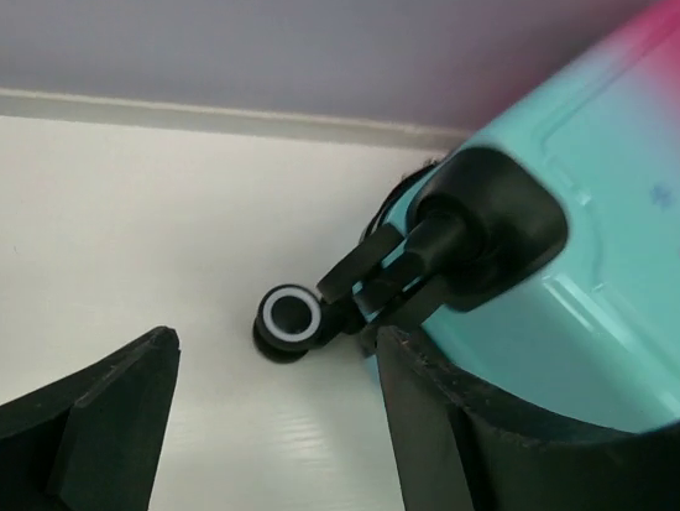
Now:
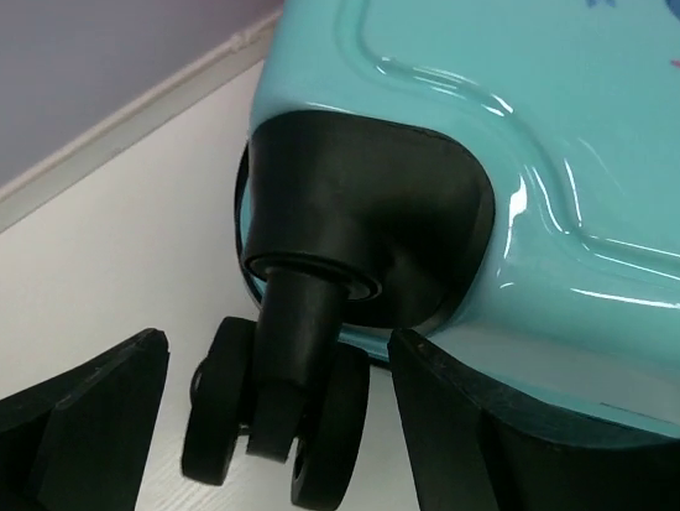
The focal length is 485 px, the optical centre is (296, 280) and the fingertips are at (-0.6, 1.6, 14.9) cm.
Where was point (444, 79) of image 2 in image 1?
[571, 178]
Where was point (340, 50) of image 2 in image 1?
[532, 140]
